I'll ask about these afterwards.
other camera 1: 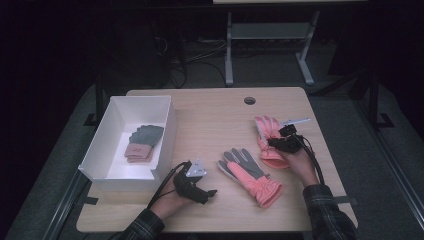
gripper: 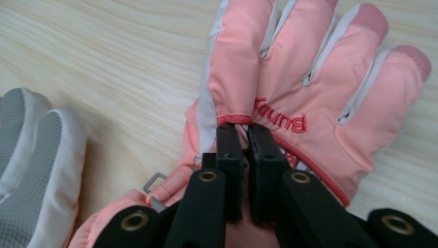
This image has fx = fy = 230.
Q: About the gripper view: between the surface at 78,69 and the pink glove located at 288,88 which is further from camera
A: The surface at 78,69.
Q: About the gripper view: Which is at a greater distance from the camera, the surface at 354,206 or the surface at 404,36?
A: The surface at 404,36.
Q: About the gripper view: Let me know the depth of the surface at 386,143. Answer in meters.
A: Roughly 0.103 m.
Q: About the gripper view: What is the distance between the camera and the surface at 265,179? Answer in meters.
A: Roughly 0.074 m.
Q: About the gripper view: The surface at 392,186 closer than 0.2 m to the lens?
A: Yes.
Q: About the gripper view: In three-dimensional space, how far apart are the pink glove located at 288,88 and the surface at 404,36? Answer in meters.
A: Roughly 0.098 m.
